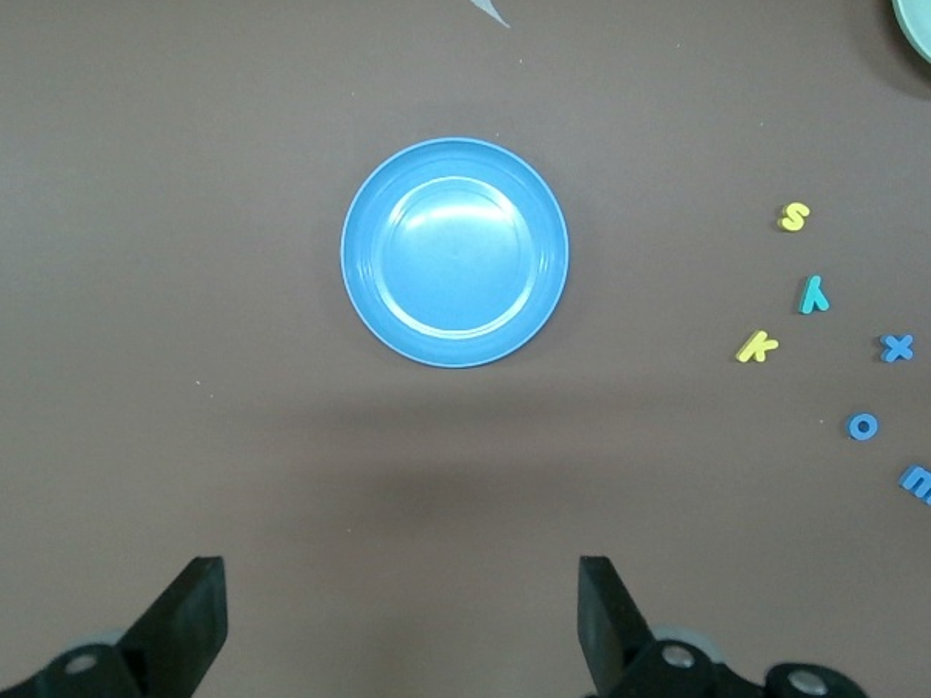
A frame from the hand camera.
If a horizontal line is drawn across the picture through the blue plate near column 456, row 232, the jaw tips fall below it.
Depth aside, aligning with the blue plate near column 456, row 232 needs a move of 2.2 cm right and 12.8 cm up.
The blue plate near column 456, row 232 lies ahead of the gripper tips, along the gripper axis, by 38.1 cm.
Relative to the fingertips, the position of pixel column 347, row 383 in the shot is higher.
